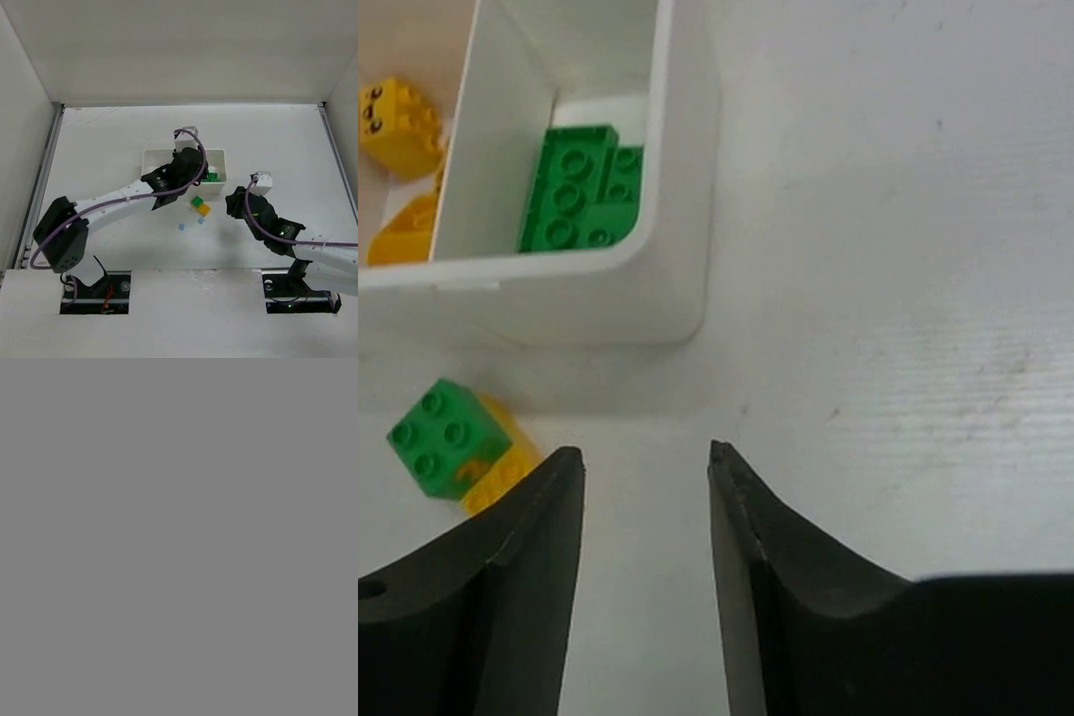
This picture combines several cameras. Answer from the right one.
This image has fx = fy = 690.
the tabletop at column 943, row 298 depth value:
0.25 m
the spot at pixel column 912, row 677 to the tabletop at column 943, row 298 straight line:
0.22 m
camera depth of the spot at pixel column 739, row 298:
0.26 m
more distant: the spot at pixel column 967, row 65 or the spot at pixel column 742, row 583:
the spot at pixel column 967, row 65
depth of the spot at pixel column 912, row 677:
0.04 m
